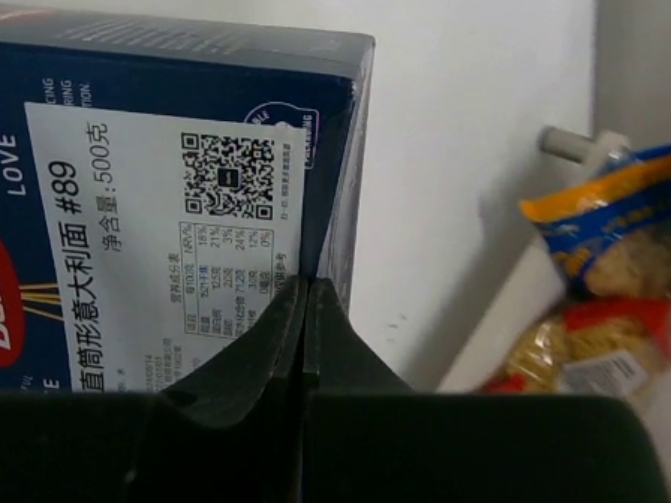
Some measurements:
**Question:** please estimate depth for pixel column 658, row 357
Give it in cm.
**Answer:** I'd say 48.8 cm.

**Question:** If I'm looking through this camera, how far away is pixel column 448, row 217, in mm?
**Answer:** Its depth is about 485 mm.

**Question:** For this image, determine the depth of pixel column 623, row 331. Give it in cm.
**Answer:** The depth is 47.8 cm.

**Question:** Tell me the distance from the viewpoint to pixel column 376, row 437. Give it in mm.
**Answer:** It's about 33 mm away.

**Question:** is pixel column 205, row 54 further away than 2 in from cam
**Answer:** yes

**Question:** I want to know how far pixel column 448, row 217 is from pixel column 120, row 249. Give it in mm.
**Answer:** approx 371 mm

